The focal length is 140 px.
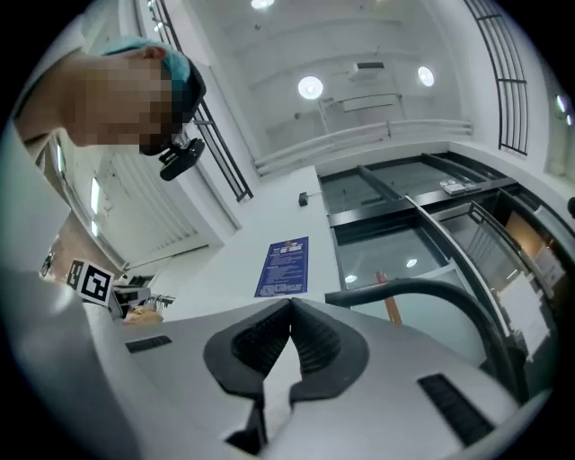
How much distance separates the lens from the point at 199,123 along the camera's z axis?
4.336ft

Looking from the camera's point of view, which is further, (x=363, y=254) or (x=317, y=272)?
(x=363, y=254)

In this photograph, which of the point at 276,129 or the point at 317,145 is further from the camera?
the point at 276,129

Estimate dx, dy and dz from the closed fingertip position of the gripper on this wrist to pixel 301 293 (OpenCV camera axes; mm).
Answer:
(54, 241, 508)

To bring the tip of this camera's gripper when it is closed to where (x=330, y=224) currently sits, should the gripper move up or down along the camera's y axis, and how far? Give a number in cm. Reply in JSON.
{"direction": "up", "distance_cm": 13.1}

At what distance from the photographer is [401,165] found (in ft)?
7.689

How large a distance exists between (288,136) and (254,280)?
390.0 cm

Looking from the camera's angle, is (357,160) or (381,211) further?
(357,160)

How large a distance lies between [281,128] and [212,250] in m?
3.604

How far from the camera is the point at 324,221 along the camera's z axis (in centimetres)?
100.6

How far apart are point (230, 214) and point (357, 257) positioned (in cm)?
137.0

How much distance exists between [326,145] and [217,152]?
86.24 inches

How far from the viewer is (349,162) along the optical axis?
8.554 ft

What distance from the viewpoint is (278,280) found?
28.40 inches

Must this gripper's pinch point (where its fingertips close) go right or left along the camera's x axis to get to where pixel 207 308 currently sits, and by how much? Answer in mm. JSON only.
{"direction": "left", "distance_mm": 543}

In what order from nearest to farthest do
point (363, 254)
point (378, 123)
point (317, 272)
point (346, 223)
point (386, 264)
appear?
1. point (317, 272)
2. point (386, 264)
3. point (363, 254)
4. point (346, 223)
5. point (378, 123)

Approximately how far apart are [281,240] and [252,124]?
3773mm

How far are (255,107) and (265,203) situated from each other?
3.123 m

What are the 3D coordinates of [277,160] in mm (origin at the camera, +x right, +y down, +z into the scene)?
(-339, -1681, 2965)

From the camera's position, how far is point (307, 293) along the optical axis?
1.982ft

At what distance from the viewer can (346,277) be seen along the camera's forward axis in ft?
3.423

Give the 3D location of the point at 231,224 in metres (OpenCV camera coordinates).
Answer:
(-0.697, -0.089, 1.494)

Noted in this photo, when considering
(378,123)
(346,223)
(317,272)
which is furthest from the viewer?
(378,123)

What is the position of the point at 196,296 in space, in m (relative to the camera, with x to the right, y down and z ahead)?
(-0.734, 0.496, 0.864)

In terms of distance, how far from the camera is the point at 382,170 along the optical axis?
244.5 cm

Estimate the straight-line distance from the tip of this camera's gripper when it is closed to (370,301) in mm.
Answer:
135

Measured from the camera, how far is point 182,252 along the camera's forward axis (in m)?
1.662
